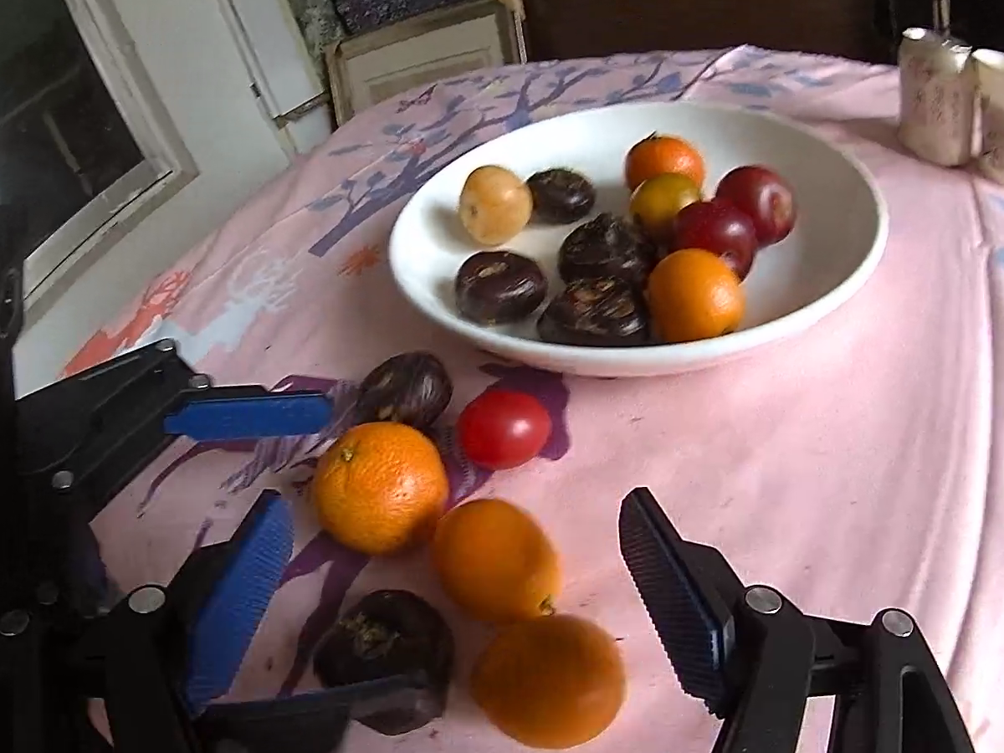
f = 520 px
Exceeds 0.05 m in width: the red tomato at <504, 427>? (Y/N)
N

Depth-wise, which is further back, the red tomato at <504, 427> or the dark fruit at <406, 389>?
the dark fruit

Estimate the distance from the camera to the white plate.
0.188 m

Please determine how far apart the red tomato at <504, 427> and the dark fruit at <406, 389> are.
0.048 m

